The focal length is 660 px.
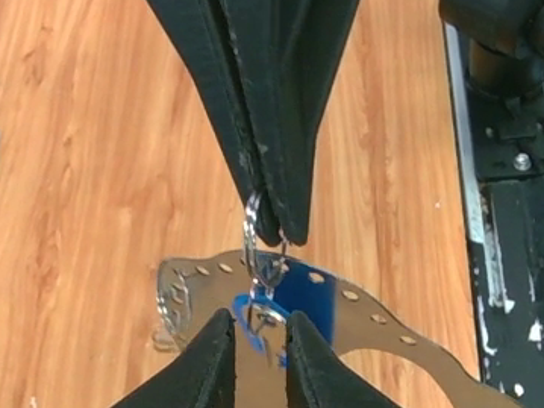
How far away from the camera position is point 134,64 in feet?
2.246

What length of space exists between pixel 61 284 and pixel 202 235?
5.29 inches

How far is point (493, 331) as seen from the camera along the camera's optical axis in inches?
18.80

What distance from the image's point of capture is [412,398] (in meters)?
0.466

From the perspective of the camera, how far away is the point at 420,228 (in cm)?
52.9

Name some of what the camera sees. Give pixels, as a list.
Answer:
- blue key [279, 304]

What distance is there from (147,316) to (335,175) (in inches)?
7.86

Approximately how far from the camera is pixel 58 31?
0.735m

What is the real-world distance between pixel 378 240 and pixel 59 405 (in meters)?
0.291

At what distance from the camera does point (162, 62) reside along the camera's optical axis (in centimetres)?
67.7

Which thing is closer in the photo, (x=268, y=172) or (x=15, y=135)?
(x=268, y=172)

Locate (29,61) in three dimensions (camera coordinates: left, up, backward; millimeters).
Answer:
(267, 156, -721)

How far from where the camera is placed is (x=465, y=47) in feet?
1.977

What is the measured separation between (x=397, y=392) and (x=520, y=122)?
0.242 meters

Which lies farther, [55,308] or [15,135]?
[15,135]

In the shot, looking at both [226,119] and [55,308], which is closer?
[226,119]

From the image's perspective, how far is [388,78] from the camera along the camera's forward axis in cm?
60.6

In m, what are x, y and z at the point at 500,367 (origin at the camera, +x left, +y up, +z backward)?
(-0.163, -0.117, -0.464)
